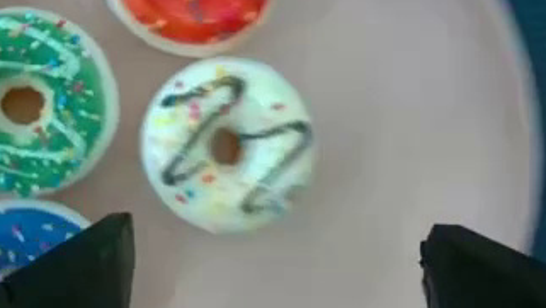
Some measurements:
Input: If the dark drizzle near (269, 133) were picked up and set down at the round pink plate near (400, 89), which way would it have moved across the image: left or right?
Output: Right.
Input: Can you tell me whether the gripper should move up or down in the image to get away from the round pink plate near (400, 89)?
Output: Down.
